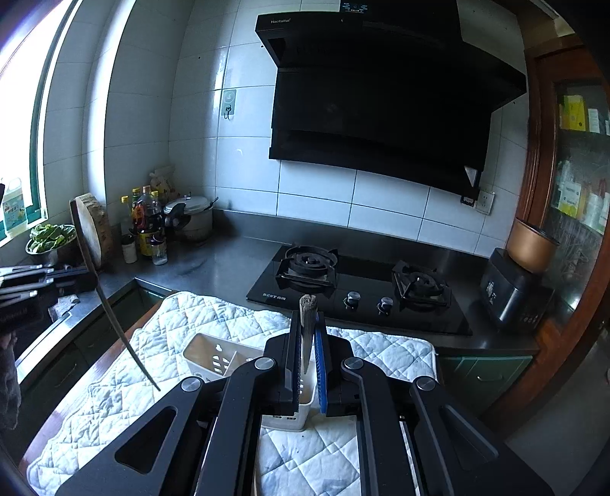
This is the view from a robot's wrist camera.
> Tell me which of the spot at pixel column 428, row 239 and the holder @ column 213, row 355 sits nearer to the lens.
The holder @ column 213, row 355.
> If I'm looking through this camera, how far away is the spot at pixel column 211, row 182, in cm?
~104.7 cm.
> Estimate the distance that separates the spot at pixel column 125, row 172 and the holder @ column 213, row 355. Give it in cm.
~95.2 cm.
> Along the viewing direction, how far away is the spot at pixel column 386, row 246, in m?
~0.984 m.
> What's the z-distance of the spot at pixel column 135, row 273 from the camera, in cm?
~71.1 cm.
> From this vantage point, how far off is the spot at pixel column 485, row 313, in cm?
~68.4 cm.
